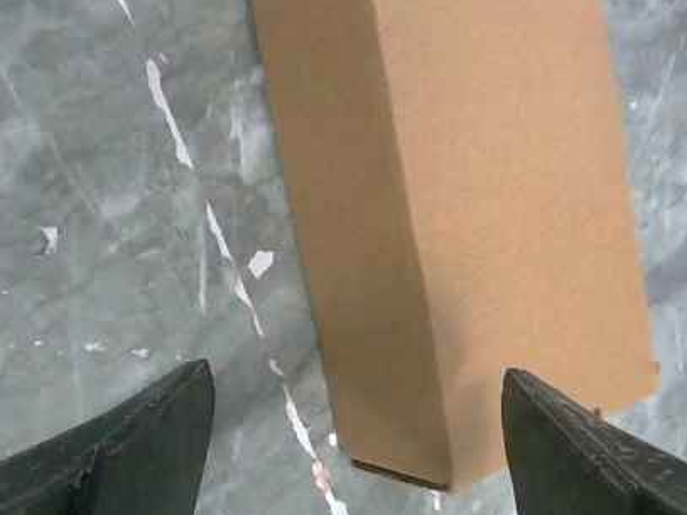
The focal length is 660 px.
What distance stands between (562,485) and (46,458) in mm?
74

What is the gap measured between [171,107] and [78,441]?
11.5 cm

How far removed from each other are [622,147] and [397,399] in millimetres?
107

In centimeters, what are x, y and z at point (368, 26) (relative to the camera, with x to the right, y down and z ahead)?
(0.6, -5.5, 16.0)

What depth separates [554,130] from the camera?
0.190m

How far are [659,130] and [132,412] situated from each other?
287mm

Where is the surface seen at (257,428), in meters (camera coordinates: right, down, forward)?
(-0.025, 0.050, 0.193)

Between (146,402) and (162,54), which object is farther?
(162,54)

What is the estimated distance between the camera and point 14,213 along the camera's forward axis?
164 millimetres

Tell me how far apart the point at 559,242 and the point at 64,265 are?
0.439 feet

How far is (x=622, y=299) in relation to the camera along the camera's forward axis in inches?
7.92

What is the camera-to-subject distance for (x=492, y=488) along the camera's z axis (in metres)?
0.239

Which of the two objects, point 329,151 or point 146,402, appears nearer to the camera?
point 146,402

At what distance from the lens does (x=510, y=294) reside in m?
0.176

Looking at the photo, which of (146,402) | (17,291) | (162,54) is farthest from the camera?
(162,54)

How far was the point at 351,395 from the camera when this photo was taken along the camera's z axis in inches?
7.62

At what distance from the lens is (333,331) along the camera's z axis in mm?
196

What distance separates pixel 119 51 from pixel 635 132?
22.7 centimetres

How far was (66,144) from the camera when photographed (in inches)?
6.76

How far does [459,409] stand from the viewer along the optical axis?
164mm

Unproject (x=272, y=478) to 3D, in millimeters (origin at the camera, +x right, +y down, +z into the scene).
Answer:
(-21, 66, 194)

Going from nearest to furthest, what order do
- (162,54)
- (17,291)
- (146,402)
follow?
1. (146,402)
2. (17,291)
3. (162,54)

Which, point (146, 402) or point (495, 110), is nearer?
point (146, 402)
